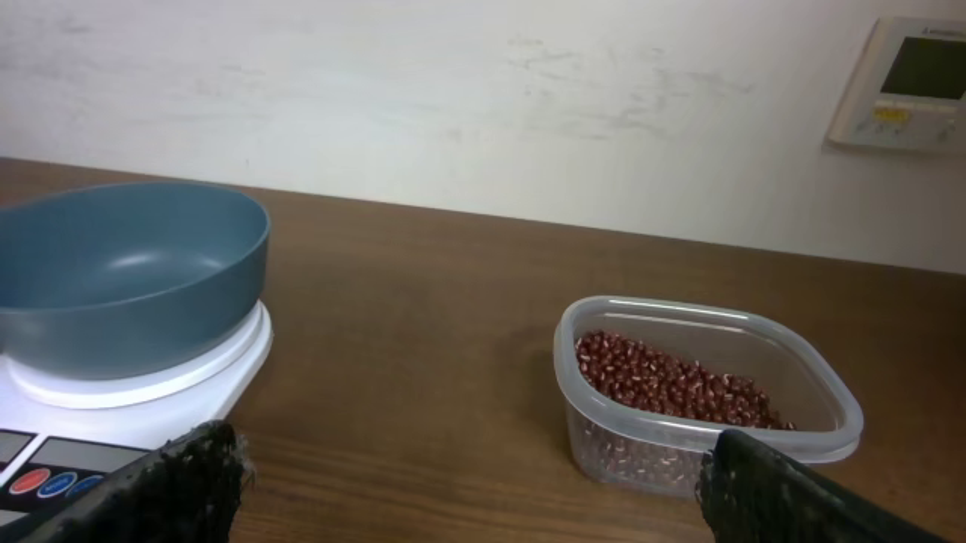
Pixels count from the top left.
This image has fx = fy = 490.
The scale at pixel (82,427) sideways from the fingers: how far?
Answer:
left by 219 millimetres
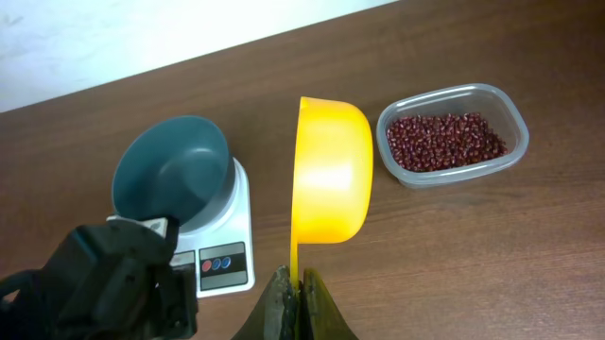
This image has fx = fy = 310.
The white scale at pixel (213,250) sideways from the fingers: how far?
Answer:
left by 122 millimetres
